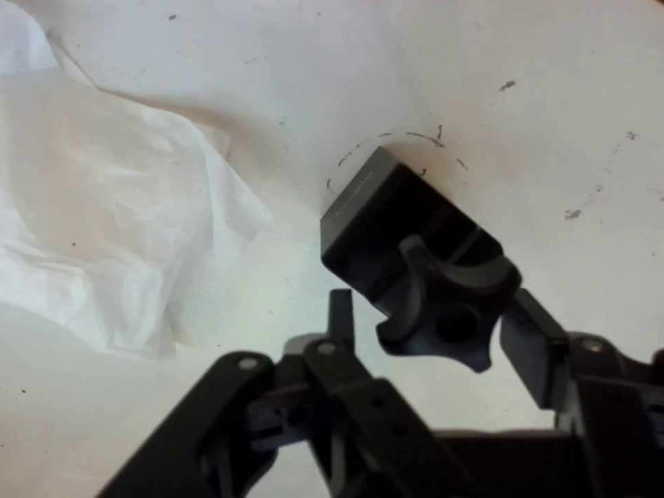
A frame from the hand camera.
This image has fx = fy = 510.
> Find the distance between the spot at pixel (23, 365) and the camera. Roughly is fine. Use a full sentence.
From the viewpoint of this photo, the spot at pixel (23, 365) is 266 mm away.
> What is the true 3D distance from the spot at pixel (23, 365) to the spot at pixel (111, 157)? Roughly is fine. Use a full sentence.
Measured in 3D, the distance from the spot at pixel (23, 365) to the spot at pixel (111, 157) is 132 mm.
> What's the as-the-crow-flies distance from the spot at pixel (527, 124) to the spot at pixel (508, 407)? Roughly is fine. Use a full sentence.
The real-world distance between the spot at pixel (527, 124) and the spot at pixel (508, 407) is approximately 156 mm.
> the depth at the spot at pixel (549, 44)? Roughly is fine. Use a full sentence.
In camera coordinates, the spot at pixel (549, 44) has a depth of 224 mm.
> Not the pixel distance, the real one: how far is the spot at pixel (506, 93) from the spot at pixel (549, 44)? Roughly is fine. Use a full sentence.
The segment joining the spot at pixel (506, 93) and the spot at pixel (549, 44) has a length of 27 mm.
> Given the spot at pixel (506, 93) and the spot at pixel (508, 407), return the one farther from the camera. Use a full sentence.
Of the two, the spot at pixel (506, 93) and the spot at pixel (508, 407), the farther is the spot at pixel (508, 407).
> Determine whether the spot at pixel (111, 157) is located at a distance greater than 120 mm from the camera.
Yes.
